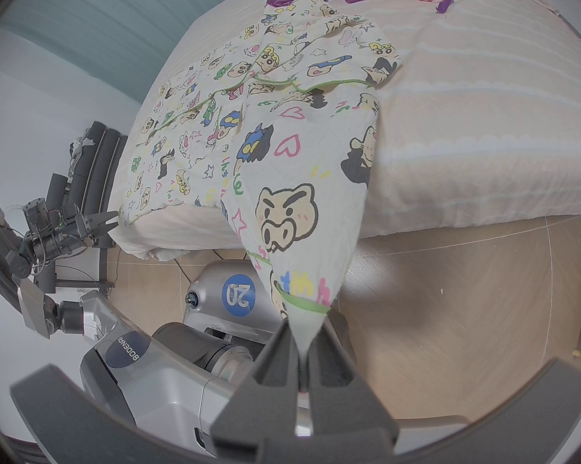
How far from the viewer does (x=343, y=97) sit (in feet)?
0.40

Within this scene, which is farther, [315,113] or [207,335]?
[207,335]

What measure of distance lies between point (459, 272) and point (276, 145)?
2.038ft

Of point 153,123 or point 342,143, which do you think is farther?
point 153,123

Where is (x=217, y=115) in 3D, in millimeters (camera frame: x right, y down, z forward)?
(-115, -177, 236)

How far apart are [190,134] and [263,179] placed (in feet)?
0.81

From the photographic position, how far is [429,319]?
425mm

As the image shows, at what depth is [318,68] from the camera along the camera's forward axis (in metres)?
0.16

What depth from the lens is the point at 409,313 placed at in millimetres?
453

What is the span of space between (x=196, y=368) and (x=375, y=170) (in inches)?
11.47

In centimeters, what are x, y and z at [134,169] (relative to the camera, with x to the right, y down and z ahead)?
(-39.2, -15.0, 35.4)

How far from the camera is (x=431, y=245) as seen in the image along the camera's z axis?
0.46m

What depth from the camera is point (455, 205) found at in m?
0.17

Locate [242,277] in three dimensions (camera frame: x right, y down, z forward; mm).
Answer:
(-111, 104, 408)

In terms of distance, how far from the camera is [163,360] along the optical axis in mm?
175

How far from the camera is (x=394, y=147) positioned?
0.15 m

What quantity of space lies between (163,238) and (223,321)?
23.6 centimetres

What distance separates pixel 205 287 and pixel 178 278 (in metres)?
0.59

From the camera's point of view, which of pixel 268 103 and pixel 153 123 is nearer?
pixel 268 103

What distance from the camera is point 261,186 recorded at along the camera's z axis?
0.358 feet

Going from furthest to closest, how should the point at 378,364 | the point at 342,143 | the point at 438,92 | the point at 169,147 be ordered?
1. the point at 378,364
2. the point at 169,147
3. the point at 438,92
4. the point at 342,143

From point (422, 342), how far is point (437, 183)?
0.53 m

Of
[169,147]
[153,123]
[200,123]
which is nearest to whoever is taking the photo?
[200,123]
